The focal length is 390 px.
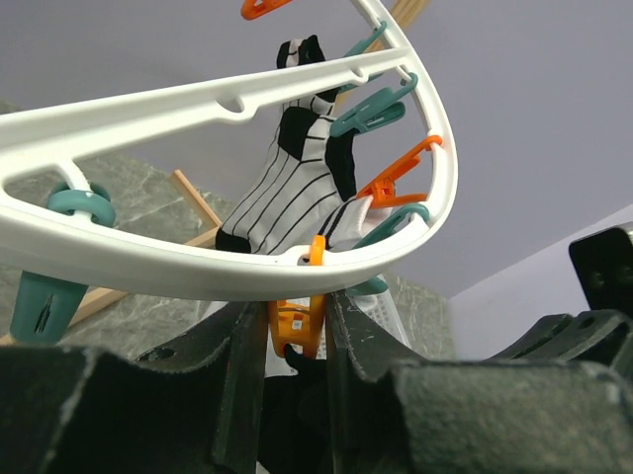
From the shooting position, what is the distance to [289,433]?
0.157 metres

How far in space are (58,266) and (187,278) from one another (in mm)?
29

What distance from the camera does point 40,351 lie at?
0.035 metres

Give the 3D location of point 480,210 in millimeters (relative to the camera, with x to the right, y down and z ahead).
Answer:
(328, -57, 766)

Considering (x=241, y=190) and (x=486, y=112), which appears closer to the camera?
(x=486, y=112)

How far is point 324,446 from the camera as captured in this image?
0.149m

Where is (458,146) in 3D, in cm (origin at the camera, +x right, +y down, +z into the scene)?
(23.9, -15.5, 64.4)

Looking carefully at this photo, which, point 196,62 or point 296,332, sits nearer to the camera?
point 296,332

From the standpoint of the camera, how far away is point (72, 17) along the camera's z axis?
480 mm

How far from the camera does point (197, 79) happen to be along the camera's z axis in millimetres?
548

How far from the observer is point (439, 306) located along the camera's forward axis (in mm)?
983

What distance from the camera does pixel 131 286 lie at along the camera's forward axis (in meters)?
0.099

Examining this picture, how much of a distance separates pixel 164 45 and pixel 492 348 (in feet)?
2.857

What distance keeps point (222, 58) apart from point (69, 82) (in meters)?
0.228

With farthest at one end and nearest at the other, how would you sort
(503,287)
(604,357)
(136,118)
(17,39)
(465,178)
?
1. (503,287)
2. (465,178)
3. (17,39)
4. (604,357)
5. (136,118)

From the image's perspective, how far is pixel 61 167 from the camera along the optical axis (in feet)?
0.311

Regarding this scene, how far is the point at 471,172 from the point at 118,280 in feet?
2.264

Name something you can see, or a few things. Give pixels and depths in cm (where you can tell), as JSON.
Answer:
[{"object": "hanger", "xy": [178, 272]}, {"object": "orange clip", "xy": [297, 331], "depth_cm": 14.4}]
